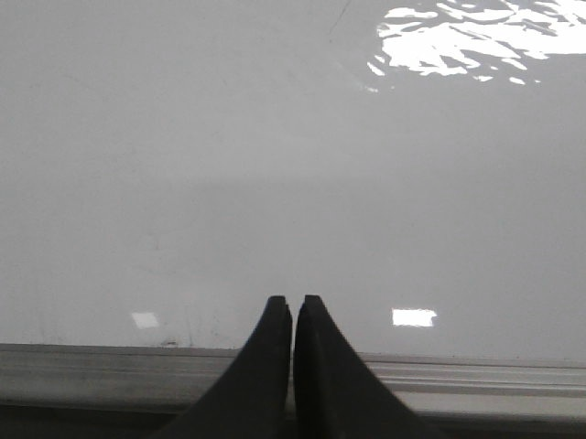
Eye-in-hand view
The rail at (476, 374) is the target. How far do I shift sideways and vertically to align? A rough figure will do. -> Shift 6 cm to the right and 4 cm down.
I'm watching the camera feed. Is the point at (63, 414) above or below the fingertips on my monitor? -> In the 2D image, the point at (63, 414) is below the fingertips.
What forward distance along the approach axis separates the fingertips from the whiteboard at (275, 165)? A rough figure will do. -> About 7 cm along the axis.
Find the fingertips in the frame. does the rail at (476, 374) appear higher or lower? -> In the frame, the rail at (476, 374) appears lower than the fingertips.
